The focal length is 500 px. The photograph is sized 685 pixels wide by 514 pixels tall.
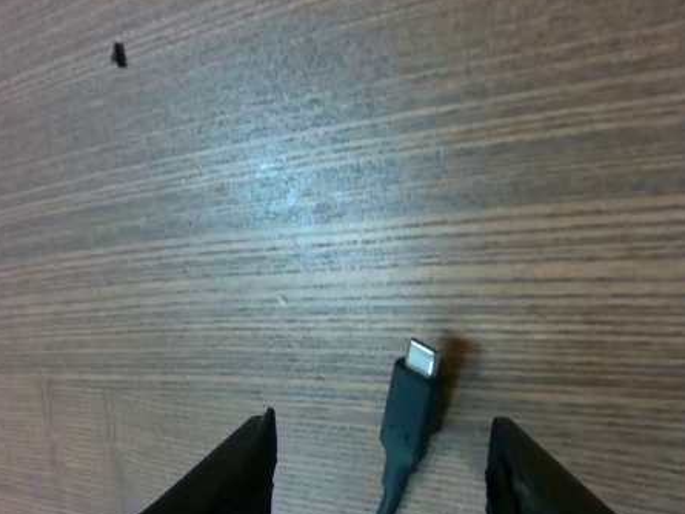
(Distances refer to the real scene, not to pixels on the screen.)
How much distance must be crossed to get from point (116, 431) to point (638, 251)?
0.173m

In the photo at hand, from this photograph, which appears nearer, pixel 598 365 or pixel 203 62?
pixel 598 365

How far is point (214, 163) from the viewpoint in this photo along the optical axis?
0.486 ft

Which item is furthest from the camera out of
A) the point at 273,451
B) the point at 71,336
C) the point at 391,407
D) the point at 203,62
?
the point at 71,336

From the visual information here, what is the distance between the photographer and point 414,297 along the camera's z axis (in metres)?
0.122

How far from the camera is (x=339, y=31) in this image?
12.5 centimetres

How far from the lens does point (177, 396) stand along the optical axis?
0.537ft

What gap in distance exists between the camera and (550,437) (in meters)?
0.109

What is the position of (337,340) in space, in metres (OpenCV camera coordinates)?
(-0.001, 0.022, 0.133)

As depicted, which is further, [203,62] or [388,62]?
[203,62]

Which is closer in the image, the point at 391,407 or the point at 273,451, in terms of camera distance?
the point at 273,451

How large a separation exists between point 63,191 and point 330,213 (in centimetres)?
10.7

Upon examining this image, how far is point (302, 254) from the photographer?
136 millimetres

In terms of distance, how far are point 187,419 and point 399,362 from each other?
82 mm

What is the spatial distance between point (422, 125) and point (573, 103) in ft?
0.110

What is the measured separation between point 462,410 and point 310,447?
0.047m

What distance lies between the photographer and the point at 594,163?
0.100 m

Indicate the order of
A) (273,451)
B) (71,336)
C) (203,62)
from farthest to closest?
(71,336)
(203,62)
(273,451)

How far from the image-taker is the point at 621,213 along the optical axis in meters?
0.098

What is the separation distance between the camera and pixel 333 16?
0.413 feet

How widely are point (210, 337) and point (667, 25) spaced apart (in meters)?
0.140

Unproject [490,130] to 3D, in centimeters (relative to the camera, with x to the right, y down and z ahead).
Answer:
(3.3, -2.8, 11.0)

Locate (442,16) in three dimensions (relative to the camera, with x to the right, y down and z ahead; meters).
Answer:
(0.023, -0.055, 0.113)
